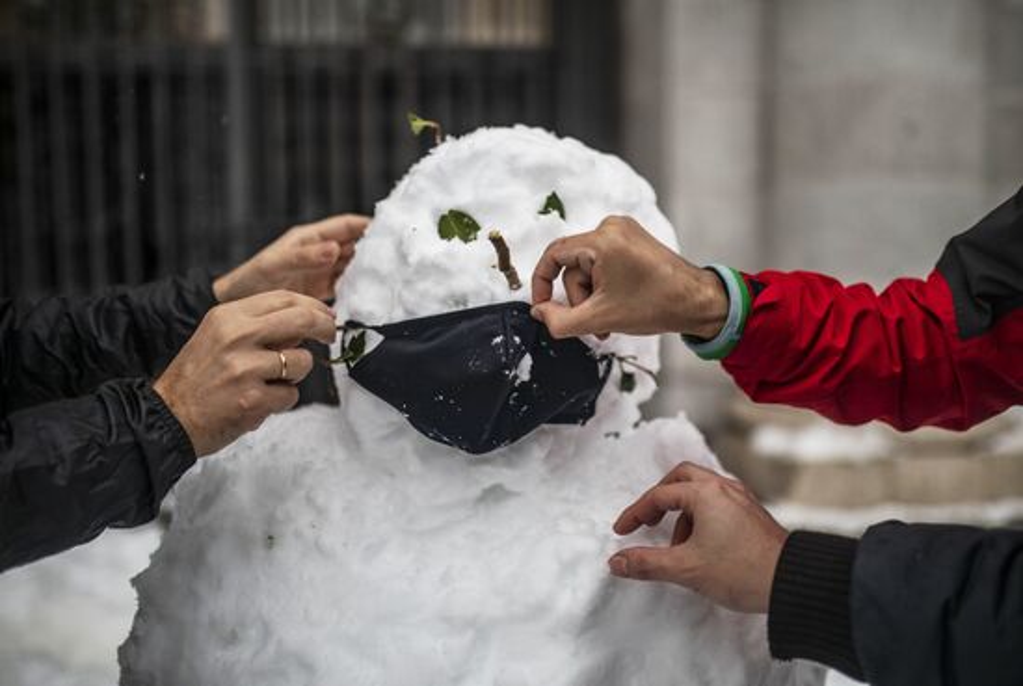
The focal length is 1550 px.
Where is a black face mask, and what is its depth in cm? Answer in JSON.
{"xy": [480, 376], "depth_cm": 115.1}
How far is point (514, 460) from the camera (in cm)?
119.9
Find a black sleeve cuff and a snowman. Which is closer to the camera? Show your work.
Black sleeve cuff: at (813, 601), depth ~ 104.1 cm
Snowman: at (451, 473), depth ~ 119.7 cm
Comparison: 104.1 < 119.7
Closer: black sleeve cuff
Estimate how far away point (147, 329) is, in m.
1.453
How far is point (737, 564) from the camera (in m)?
1.070
